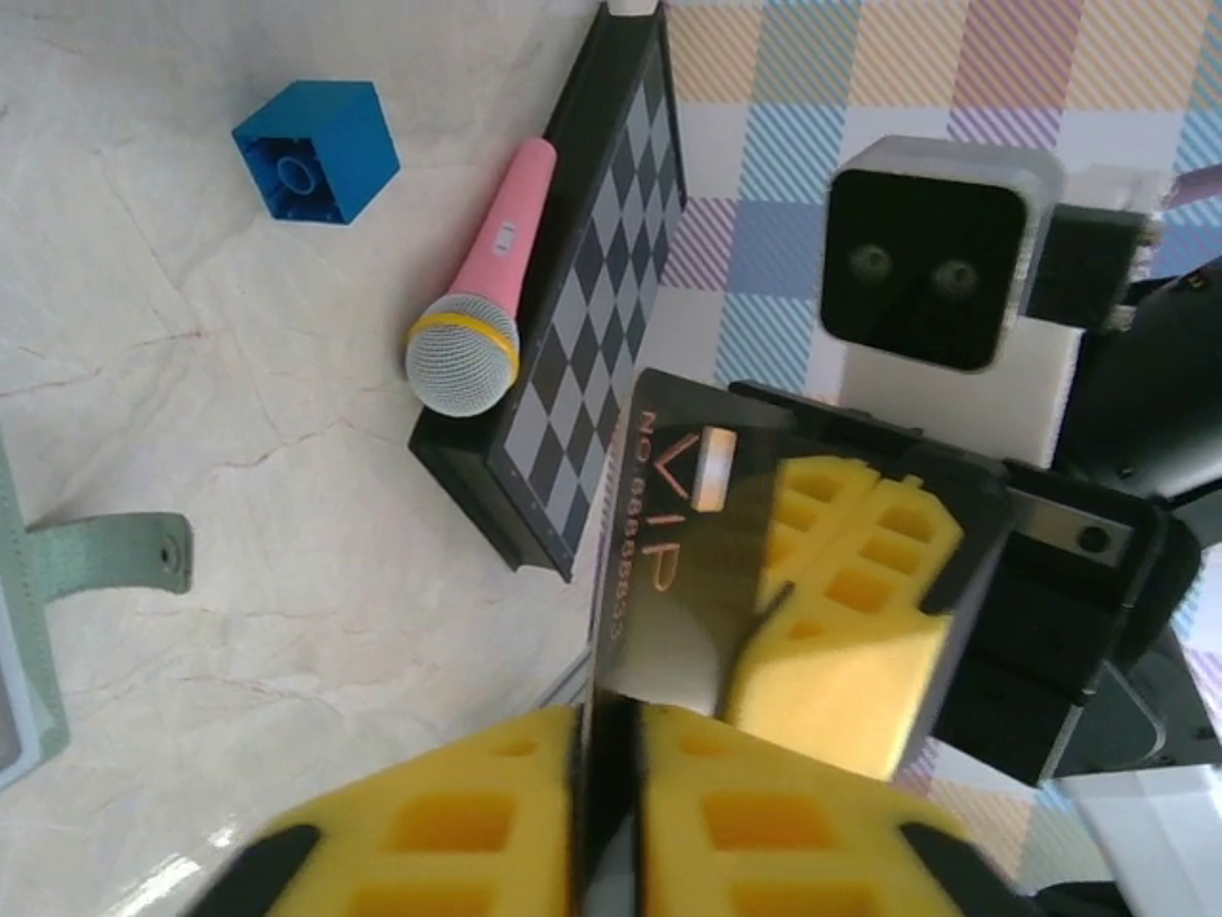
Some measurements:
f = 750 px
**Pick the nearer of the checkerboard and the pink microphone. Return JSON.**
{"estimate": "pink microphone"}

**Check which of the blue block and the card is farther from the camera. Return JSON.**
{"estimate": "blue block"}

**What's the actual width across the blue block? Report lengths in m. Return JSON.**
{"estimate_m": 0.048}

